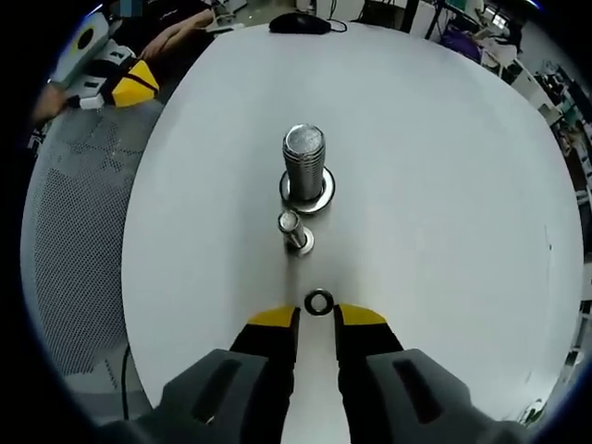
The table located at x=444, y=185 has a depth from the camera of 14.5 centimeters.
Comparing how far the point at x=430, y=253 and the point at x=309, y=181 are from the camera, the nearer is the point at x=309, y=181.
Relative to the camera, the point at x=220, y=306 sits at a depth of 12.4 centimeters.
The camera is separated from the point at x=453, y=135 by 16.1 centimeters.
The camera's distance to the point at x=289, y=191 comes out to 12.5 centimeters.
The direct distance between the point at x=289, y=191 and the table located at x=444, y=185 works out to 13.9 centimeters.
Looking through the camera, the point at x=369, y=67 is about 18.9 centimeters away.
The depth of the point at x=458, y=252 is 13.0 centimeters.
